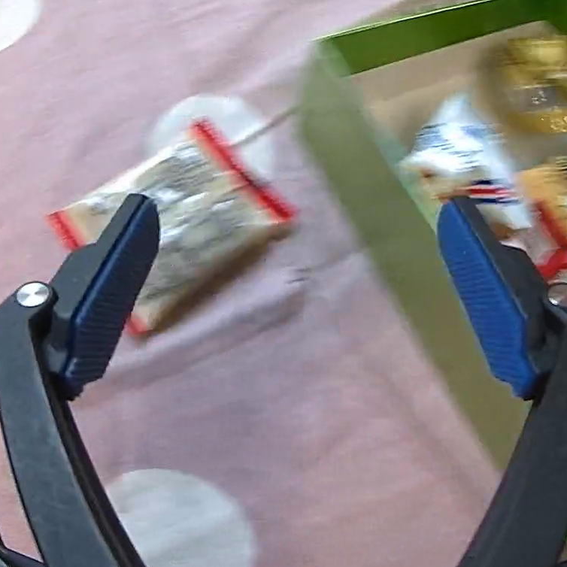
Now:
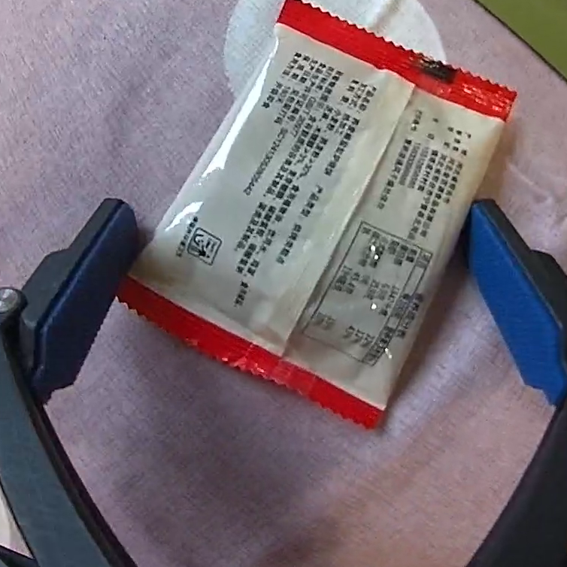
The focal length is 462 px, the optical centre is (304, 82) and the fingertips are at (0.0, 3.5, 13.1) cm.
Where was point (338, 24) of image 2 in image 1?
[216, 138]
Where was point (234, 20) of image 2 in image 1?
[164, 117]
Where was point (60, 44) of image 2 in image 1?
[70, 95]
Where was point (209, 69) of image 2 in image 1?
[140, 137]
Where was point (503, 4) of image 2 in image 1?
[327, 154]
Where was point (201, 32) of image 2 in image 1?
[145, 117]
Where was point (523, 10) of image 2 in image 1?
[338, 162]
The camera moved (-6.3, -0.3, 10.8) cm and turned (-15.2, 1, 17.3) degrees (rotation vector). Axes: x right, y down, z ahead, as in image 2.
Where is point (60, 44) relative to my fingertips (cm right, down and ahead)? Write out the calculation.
Same point in image 1: (70, 95)
Lens distortion: too large to triangulate
Estimated depth ~ 14.0 cm
Right of the camera ~ -8.2 cm
Down from the camera ~ -1.3 cm
Offset = (right, down, depth) - fingertips = (-8.2, -1.3, 14.0) - (0.0, 3.5, 13.1) = (-8.2, -4.8, 0.9) cm
If I closed now, would that point be between the fingertips? no
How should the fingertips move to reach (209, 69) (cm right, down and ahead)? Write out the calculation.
Same point in image 1: (140, 137)
Lens distortion: too large to triangulate
Estimated depth ~ 13.6 cm
Right of the camera = (x - centre x) * depth / focal length = (209 - 304) * 13.6 / 462 = -2.8 cm
Down from the camera = (y - centre y) * depth / focal length = (69 - 82) * 13.6 / 462 = -0.4 cm
Offset = (right, down, depth) - fingertips = (-2.8, -0.4, 13.6) - (0.0, 3.5, 13.1) = (-2.8, -3.9, 0.5) cm
If I closed now, would that point be between the fingertips? no
